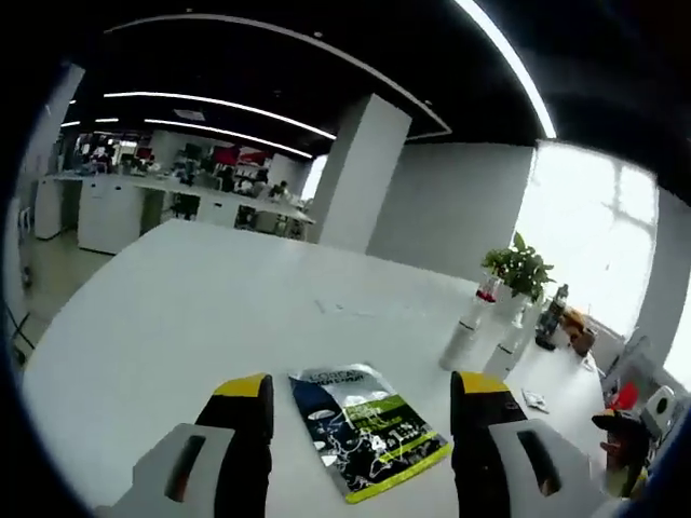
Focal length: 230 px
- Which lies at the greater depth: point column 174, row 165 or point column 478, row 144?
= point column 174, row 165
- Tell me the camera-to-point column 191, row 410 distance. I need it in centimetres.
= 9
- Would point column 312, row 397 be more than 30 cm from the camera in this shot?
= No.
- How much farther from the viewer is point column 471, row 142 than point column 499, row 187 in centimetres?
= 34
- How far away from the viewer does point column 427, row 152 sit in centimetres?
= 322
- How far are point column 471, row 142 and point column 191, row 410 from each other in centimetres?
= 351
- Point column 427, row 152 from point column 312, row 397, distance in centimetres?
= 386
